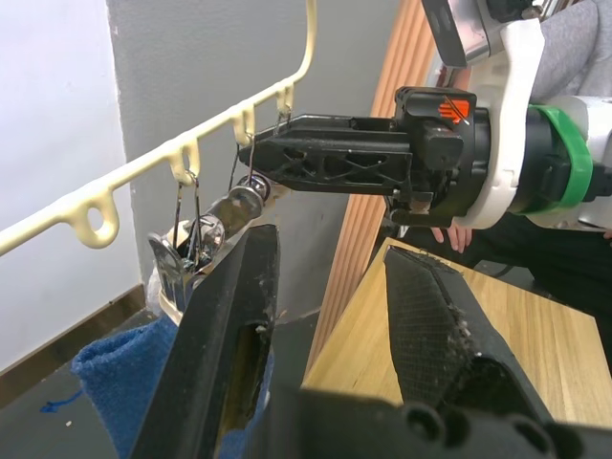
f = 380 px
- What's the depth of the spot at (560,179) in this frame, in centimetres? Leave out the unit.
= 14.3
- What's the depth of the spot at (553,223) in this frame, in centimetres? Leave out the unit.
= 16.8
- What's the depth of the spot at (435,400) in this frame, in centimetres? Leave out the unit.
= 6.8
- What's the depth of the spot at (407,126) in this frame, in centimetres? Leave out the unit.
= 14.8
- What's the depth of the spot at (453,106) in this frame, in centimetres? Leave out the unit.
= 14.1
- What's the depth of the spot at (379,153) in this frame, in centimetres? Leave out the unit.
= 14.1
